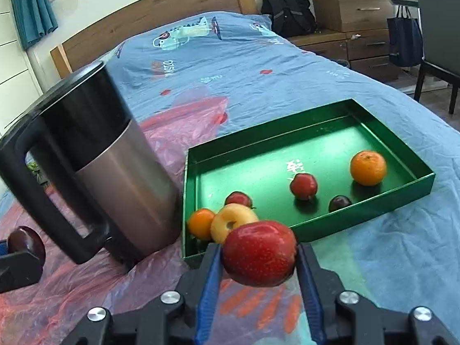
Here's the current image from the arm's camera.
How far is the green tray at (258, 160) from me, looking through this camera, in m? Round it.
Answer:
0.39 m
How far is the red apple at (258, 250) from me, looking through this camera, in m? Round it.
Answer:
0.10 m
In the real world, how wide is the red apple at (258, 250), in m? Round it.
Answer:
0.03 m
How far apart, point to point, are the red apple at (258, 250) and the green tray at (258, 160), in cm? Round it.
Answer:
29 cm
